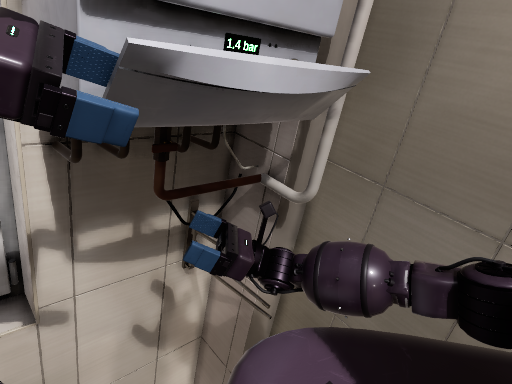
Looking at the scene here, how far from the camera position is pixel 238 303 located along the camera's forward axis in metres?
1.122

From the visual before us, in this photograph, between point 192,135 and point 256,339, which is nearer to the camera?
point 192,135

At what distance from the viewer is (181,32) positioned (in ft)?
1.578

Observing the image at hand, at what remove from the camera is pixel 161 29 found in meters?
0.461

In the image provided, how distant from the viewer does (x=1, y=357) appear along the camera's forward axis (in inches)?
32.07

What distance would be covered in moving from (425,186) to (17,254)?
96.8cm

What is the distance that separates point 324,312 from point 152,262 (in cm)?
52.1

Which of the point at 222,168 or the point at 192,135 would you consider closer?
the point at 192,135

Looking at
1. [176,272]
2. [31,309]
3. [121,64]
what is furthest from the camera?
[176,272]

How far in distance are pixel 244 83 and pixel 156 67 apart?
0.370ft

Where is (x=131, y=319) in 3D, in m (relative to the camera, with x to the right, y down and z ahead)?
(-0.375, 0.384, 1.047)

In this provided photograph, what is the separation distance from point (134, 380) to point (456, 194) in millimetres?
1144

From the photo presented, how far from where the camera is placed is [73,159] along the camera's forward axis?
1.986 feet

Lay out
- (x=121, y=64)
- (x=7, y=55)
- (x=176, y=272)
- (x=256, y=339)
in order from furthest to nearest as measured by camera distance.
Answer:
(x=256, y=339)
(x=176, y=272)
(x=121, y=64)
(x=7, y=55)

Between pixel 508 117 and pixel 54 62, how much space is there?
2.312 feet

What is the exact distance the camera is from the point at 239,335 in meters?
1.148

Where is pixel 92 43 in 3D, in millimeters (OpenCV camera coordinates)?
(-166, -151, 353)

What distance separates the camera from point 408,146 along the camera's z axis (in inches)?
29.99

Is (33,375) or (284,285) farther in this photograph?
(33,375)

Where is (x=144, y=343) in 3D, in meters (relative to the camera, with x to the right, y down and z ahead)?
(-0.364, 0.495, 1.136)

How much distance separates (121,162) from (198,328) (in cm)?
77.4

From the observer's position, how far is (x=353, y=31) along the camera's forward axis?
64.7cm

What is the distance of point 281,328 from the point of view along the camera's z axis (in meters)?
1.171
